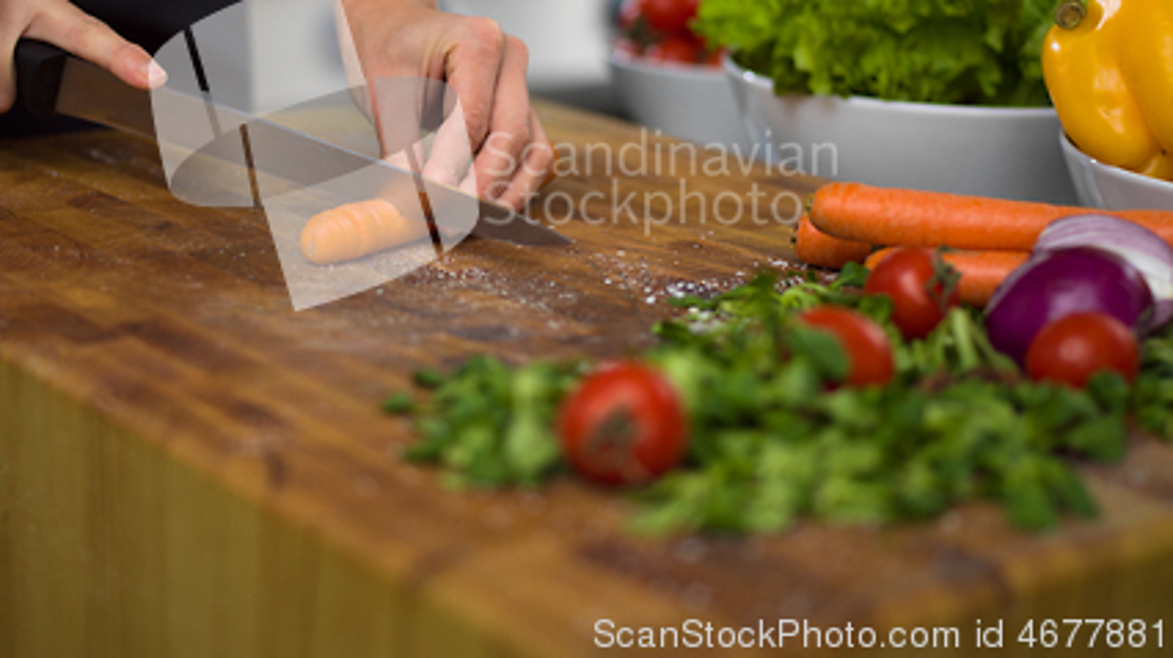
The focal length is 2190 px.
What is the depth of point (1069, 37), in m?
1.058
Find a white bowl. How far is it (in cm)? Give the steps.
Location: (910, 141)
Endpoints: (739, 111), (1066, 172)
Size in the image = √((1066 - 739)² + (172 - 111)²) = 333 px
Real size ≈ 17.6 cm
Depth = focal length × real size / size in the image = 2190 × 17.6 / 333 = 115.7 cm
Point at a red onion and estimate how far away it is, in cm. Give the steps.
Location: (1064, 295)
Endpoints: (987, 317), (1138, 273)
Size in the image = √((1138 - 987)² + (317 - 273)²) = 157 px
Real size ≈ 6.3 cm
Depth = focal length × real size / size in the image = 2190 × 6.3 / 157 = 87.9 cm
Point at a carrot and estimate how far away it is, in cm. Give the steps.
Location: (973, 271)
Endpoints: (865, 262), (1020, 265)
Size in the image = √((1020 - 865)² + (265 - 262)²) = 155 px
Real size ≈ 6.6 cm
Depth = focal length × real size / size in the image = 2190 × 6.6 / 155 = 93.3 cm
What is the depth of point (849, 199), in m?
1.004
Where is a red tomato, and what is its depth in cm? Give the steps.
Location: (623, 425)
Endpoints: (563, 439), (684, 408)
Size in the image = √((684 - 563)² + (439 - 408)²) = 125 px
Real size ≈ 4.5 cm
Depth = focal length × real size / size in the image = 2190 × 4.5 / 125 = 78.8 cm
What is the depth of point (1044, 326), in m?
0.869
